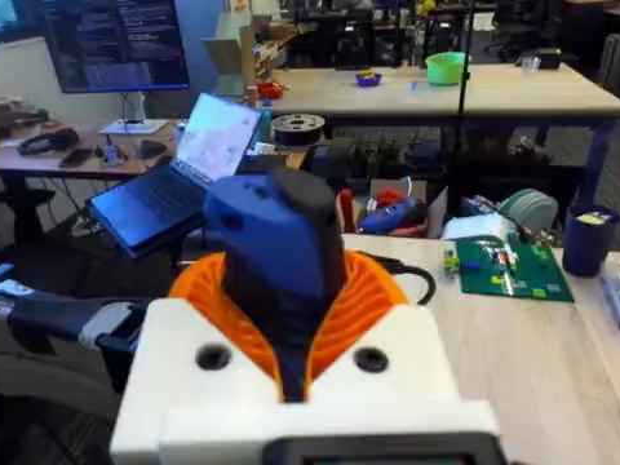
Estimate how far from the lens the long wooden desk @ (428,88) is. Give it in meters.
about 2.21 meters

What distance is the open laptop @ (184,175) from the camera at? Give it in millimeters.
about 1211 millimeters

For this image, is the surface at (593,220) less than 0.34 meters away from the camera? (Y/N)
N

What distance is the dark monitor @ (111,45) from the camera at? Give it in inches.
about 70 inches

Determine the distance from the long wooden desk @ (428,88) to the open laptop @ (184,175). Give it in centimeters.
about 142 centimeters

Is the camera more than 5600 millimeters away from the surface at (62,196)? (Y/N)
N

